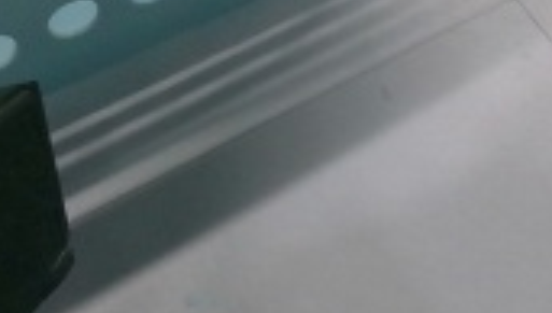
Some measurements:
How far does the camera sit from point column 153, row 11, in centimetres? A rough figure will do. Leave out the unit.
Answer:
14
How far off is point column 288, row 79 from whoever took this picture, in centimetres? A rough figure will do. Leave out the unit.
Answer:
15
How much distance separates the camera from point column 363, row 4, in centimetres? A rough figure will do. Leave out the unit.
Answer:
16
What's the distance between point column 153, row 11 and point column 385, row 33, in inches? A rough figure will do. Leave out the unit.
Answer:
2
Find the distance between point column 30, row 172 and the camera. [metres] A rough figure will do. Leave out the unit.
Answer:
0.08
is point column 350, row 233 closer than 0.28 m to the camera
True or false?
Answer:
True.
